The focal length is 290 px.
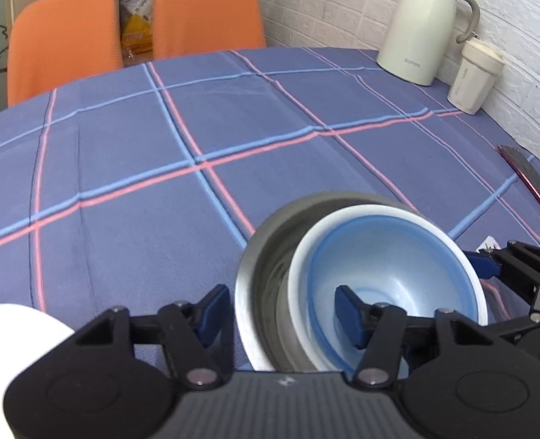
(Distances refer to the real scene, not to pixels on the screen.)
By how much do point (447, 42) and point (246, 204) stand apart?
54.4cm

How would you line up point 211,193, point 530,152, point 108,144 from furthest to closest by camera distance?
point 530,152
point 108,144
point 211,193

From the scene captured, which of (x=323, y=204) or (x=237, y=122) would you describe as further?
(x=237, y=122)

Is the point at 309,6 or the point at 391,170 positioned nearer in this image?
the point at 391,170

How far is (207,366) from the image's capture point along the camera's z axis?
0.063 meters

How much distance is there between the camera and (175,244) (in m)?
0.190

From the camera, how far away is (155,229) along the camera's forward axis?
195mm

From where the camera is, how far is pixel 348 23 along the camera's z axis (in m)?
0.690

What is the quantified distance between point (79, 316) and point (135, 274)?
1.89 inches

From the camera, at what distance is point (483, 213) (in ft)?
0.841

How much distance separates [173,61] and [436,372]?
48.5 centimetres

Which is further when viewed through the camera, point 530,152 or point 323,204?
point 530,152

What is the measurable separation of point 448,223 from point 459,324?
7.65 inches

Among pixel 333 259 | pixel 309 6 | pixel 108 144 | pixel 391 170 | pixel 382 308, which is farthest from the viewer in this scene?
pixel 309 6

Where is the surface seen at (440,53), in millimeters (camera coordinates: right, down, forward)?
(336, -335, 441)

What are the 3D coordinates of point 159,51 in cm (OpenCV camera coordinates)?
(-32.9, -48.3, 70.4)

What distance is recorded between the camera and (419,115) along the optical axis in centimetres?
38.2

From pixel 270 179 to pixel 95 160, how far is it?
16.5 cm

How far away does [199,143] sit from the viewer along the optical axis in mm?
263

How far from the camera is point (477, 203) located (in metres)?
0.266

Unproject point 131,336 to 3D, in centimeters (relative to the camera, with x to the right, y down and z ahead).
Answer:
(-4.5, 3.7, 8.1)

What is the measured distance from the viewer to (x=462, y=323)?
0.077 m

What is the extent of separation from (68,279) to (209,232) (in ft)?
0.349
